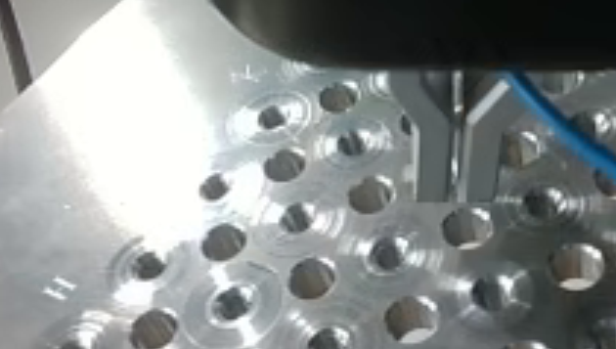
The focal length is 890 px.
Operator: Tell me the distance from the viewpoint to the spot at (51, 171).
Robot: 19.1 cm.
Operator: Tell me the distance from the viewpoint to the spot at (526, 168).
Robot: 15.9 cm.
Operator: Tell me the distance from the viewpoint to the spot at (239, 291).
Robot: 15.9 cm.
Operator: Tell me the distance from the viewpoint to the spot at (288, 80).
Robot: 19.1 cm.
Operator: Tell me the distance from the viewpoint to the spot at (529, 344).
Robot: 13.7 cm.
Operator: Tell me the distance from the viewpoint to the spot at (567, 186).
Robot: 15.4 cm.
